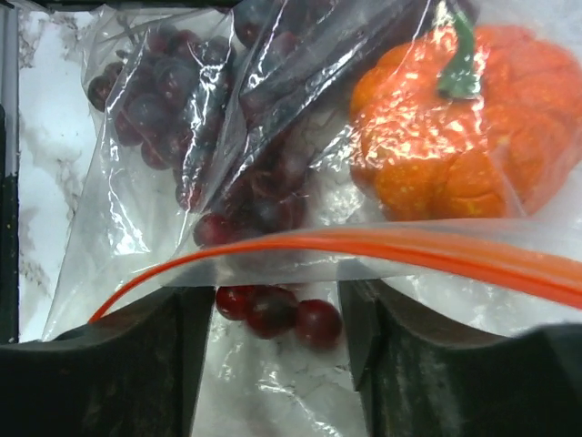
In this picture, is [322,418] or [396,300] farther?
[322,418]

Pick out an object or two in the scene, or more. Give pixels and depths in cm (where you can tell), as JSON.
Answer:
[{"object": "orange", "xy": [464, 137], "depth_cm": 10.5}, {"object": "zip strip", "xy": [409, 247]}]

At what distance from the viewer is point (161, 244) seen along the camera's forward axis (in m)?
0.194

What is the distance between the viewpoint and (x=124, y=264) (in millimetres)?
198

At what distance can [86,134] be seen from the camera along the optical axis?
10.08 inches

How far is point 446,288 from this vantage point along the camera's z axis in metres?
0.137

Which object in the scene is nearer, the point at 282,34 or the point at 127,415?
the point at 127,415

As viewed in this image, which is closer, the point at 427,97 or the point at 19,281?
the point at 427,97

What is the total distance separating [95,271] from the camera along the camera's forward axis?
0.204 meters

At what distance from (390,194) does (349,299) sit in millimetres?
39

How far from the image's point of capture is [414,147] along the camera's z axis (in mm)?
112

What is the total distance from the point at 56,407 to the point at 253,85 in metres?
0.119

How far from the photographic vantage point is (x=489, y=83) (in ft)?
0.355

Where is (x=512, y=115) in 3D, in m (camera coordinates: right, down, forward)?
(0.064, -0.031, 0.103)

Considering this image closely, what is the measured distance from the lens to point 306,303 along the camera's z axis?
0.144 metres

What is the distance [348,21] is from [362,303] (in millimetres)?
104

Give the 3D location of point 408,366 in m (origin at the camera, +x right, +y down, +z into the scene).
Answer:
(0.021, 0.027, 0.065)

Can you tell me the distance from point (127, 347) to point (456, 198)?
0.318ft
